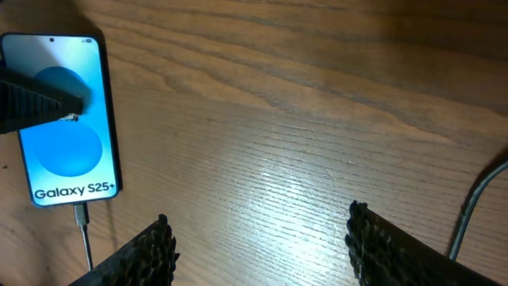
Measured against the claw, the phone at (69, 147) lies left.
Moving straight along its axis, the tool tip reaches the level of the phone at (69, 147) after 14.4 cm.
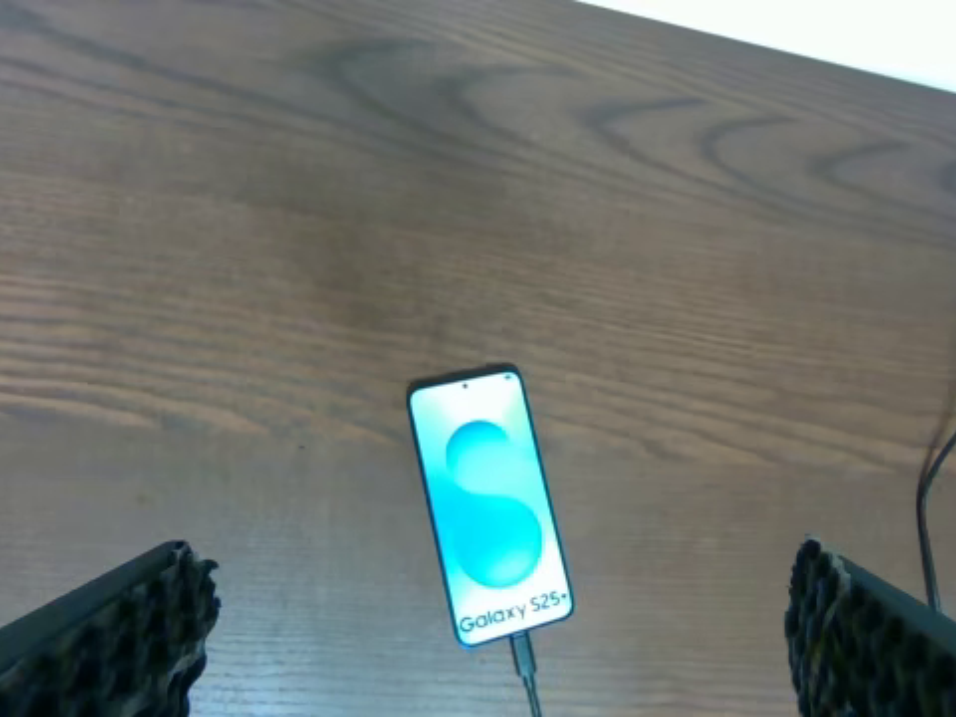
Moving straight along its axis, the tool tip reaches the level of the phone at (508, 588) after 21.8 cm.
